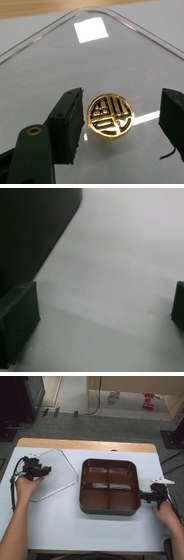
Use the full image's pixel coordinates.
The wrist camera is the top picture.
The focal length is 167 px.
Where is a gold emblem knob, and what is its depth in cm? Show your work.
Location: (111, 115)
Edges: (110, 93), (110, 138)
Apparent size = 138 - 93 = 45 px
Real size: about 3.0 cm
Depth = focal length * real size / apparent size = 167 * 3.0 / 45 = 11.1 cm
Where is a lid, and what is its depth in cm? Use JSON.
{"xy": [159, 57], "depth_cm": 18.9}
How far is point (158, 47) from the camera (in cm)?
19.7
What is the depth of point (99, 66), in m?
0.174
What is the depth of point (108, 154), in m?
0.133
